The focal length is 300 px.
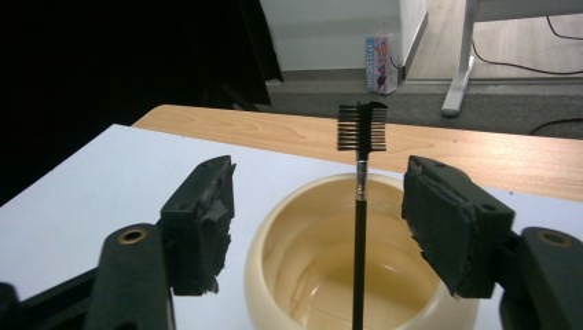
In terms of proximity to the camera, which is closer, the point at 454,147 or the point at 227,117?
the point at 454,147

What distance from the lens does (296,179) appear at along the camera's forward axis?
1.041ft

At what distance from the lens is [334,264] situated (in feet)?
0.667

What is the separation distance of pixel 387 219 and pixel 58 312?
0.517 ft

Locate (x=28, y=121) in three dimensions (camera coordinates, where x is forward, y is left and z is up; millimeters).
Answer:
(828, 732, 123)

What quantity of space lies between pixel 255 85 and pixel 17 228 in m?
1.135

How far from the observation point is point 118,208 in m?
0.359

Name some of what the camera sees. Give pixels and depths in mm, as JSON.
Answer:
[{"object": "bowl", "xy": [310, 275], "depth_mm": 198}, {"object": "thin black brow brush-and-comb", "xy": [360, 200], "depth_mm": 156}]

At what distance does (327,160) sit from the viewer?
358 millimetres

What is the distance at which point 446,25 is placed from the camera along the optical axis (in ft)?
6.443

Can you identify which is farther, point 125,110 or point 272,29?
point 272,29

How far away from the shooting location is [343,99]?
166.0cm

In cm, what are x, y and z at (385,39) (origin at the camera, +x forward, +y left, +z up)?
(143.7, -46.2, 61.2)

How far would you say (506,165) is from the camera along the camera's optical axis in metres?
0.284

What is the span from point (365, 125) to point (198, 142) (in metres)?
0.322

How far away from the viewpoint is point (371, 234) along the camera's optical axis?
0.191 meters

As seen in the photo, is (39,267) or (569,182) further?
(39,267)

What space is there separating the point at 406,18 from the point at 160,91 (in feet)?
4.065
